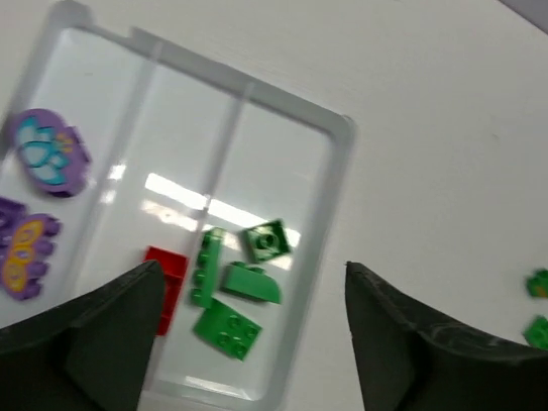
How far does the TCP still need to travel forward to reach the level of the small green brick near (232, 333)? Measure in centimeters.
5.6
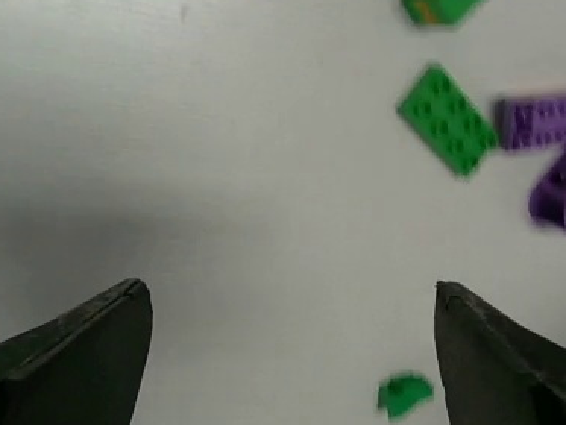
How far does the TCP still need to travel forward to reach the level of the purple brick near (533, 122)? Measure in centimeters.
18.7
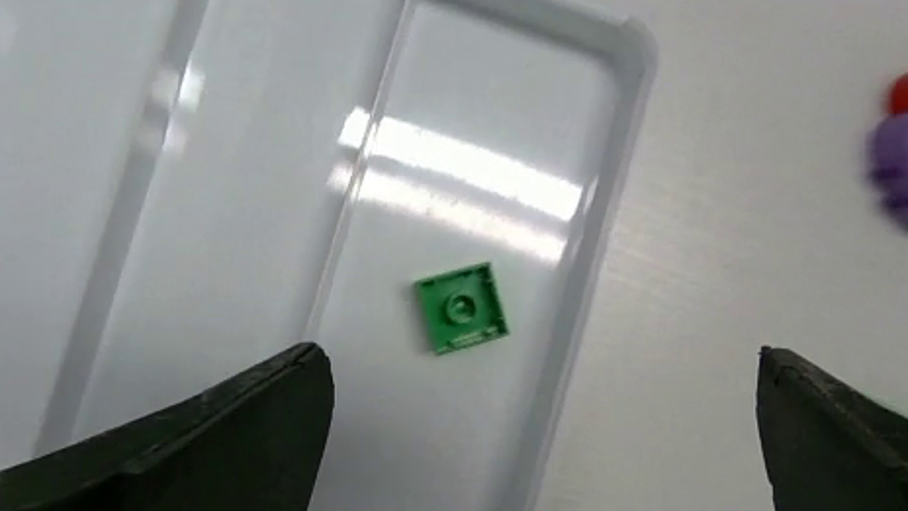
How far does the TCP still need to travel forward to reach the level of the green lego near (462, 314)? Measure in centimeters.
11.3
